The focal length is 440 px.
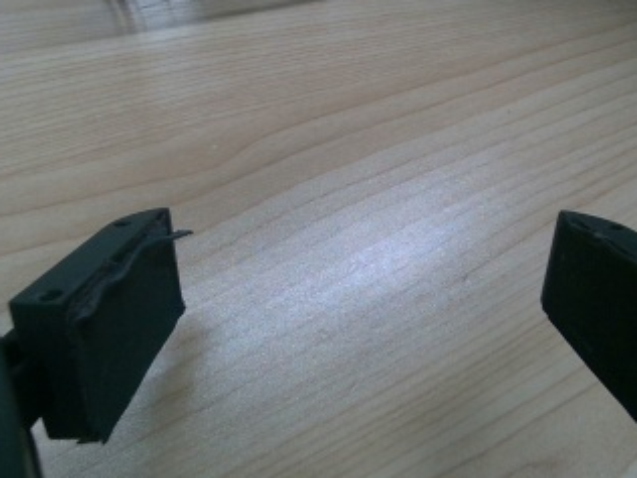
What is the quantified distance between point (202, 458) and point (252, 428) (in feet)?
0.043

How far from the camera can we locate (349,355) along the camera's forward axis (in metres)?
0.121

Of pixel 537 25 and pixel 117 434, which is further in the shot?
pixel 537 25

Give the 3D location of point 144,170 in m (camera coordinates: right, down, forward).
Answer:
(-0.055, -0.022, 0.140)

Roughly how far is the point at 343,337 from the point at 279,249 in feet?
0.108

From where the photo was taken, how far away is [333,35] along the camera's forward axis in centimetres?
18.5

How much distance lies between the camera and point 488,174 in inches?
6.32

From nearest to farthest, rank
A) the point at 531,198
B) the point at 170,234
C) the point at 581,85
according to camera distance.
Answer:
the point at 170,234, the point at 531,198, the point at 581,85

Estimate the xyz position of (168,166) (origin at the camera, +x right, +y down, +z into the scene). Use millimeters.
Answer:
(-48, -23, 142)

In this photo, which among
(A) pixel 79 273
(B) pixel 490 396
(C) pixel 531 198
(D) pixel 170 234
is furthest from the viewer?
(C) pixel 531 198

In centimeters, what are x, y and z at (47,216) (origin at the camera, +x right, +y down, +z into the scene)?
(-7.8, -0.6, 12.8)

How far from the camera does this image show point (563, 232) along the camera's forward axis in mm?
90

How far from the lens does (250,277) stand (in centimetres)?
12.8

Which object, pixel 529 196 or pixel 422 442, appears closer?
pixel 422 442

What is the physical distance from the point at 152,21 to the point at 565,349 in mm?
190

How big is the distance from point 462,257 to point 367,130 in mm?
58

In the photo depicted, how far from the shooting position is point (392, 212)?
0.146m

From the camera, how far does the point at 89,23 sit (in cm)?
16.7

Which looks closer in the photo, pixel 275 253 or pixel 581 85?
pixel 275 253

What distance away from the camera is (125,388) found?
7.9 cm

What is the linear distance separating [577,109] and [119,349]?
200 mm

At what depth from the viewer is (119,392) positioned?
3.04 inches

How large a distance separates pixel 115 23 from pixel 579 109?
19.6 centimetres
